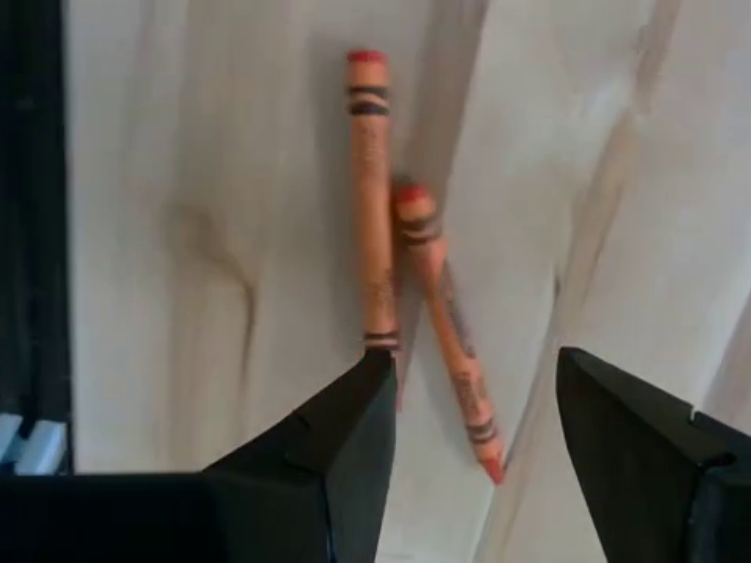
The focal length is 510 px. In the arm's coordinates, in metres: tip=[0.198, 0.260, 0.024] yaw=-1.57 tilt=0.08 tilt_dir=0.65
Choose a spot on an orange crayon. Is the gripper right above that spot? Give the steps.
Orange crayon: at (421, 236)
Going straight down, the gripper lands at: (480, 314)
Gap right in the image ≈ -0.015 m
Gap up in the image ≈ 0.024 m
Image right, in the arm's axes = (cos(yaw), sin(yaw)) = (cos(-1.57), sin(-1.57)) = (0.001, -1.000)
Image up, in the arm's axes = (-sin(yaw), cos(yaw)) = (1.000, 0.001)
Move = gap right * image right + gap up * image up = -0.015 * (0.001, -1.000) + 0.024 * (1.000, 0.001) = (0.024, 0.015) m
New position = tip + move = (0.198, 0.260) + (0.024, 0.015) = (0.222, 0.275) m
Distance to move = sqrt(0.024^2 + 0.015^2) = 0.028 m
Lined up (within 0.02 m)? 0.028 >= 0.02, so no
